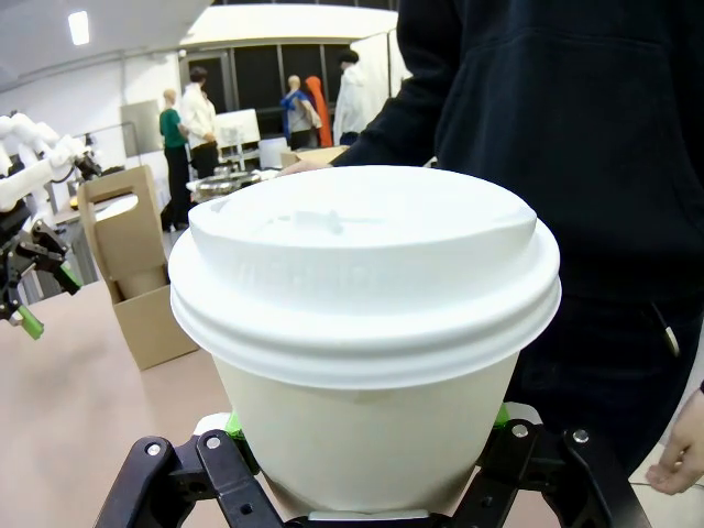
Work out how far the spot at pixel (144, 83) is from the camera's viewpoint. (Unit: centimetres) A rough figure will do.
About 505 cm.
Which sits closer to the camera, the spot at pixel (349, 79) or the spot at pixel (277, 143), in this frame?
The spot at pixel (349, 79).
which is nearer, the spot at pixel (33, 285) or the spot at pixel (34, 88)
The spot at pixel (33, 285).
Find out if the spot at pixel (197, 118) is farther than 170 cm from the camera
Yes.
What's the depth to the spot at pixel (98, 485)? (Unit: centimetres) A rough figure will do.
About 26 cm.
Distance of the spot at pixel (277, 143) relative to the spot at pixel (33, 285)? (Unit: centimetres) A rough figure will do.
About 345 cm.
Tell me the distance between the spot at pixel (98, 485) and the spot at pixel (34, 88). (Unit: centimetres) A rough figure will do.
About 638 cm.
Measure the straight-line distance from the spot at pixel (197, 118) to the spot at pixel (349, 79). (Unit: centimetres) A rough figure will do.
About 157 cm.
